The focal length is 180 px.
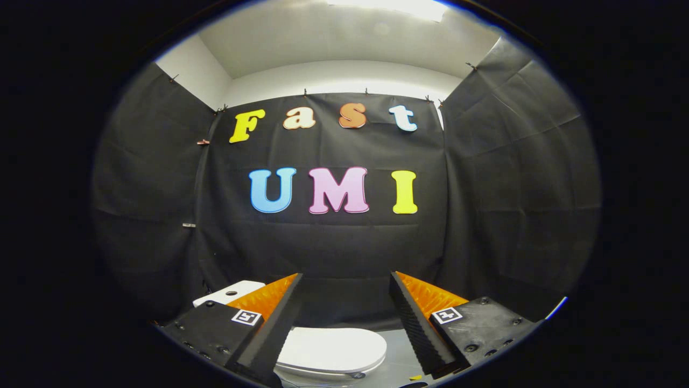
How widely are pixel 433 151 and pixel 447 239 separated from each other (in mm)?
713

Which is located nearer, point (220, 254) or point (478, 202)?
point (478, 202)

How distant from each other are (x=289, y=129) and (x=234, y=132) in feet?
1.790

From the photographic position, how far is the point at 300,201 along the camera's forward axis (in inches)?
40.27

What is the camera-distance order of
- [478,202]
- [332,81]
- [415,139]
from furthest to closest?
1. [332,81]
2. [415,139]
3. [478,202]

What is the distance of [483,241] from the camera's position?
0.713 m

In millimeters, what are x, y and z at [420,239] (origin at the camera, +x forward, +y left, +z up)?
(992, -430, -268)

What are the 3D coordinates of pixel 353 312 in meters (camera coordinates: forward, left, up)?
(0.893, -0.028, -0.798)

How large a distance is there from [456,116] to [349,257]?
4.498ft

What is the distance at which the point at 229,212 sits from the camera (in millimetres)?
984

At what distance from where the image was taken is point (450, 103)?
42.08 inches

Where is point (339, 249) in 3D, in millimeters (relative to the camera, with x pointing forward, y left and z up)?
(960, 57, -310)

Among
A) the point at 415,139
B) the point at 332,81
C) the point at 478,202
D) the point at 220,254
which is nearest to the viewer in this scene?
the point at 478,202

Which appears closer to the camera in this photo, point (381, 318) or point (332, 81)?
point (381, 318)

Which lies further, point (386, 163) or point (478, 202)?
point (386, 163)

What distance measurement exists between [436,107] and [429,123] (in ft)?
1.047

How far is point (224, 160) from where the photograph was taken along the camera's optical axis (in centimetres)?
110.3

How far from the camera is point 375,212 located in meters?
1.018

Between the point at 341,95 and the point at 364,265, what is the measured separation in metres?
1.541

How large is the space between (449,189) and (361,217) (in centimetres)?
63.2

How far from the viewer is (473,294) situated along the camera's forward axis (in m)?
0.656

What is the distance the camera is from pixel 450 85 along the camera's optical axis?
1.366 metres

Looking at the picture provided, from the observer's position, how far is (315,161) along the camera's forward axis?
3.660 ft
